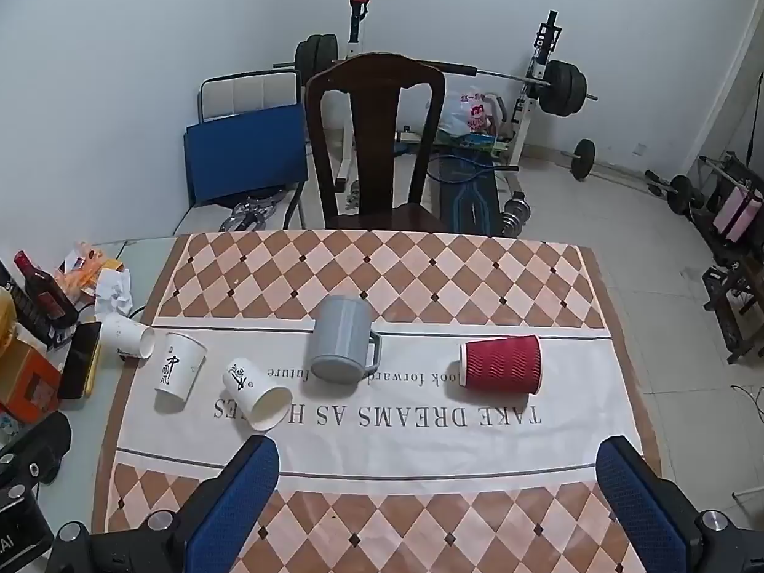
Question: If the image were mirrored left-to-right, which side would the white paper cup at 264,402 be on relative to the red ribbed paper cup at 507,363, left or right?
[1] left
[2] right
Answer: 2

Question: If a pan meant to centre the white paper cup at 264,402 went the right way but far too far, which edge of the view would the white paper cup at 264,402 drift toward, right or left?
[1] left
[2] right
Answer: 2

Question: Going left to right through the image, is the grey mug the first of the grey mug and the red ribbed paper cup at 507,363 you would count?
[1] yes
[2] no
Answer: 1

